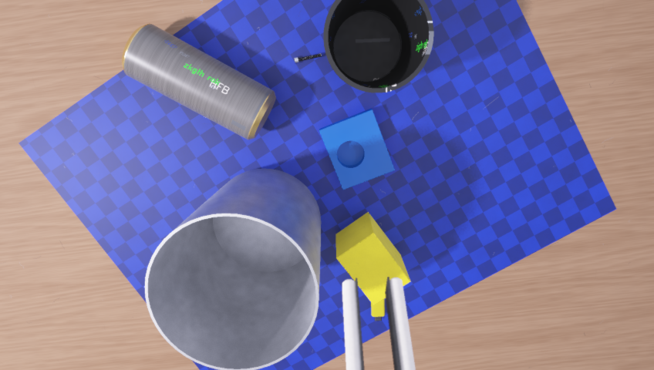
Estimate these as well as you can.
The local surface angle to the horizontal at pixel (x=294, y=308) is 89 degrees.
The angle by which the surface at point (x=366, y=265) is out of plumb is 90 degrees.
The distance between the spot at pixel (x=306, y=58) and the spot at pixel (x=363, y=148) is 4.1 in.
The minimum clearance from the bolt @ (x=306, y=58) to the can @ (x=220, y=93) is 1.4 in.
